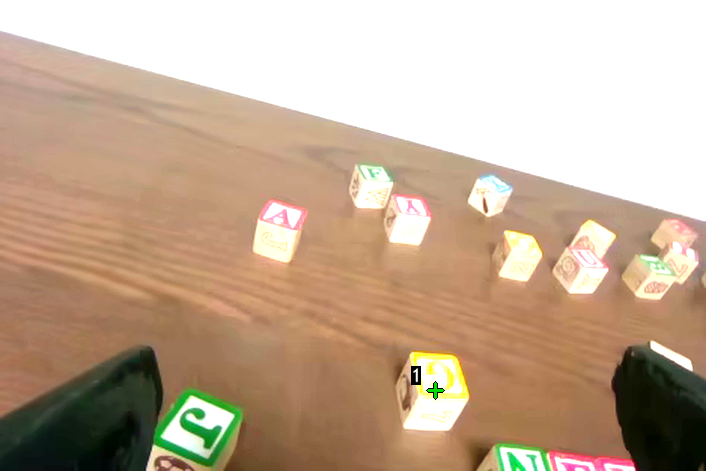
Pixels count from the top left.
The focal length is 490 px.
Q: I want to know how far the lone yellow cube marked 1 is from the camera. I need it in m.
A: 0.271
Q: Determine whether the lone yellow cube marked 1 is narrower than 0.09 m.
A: Yes
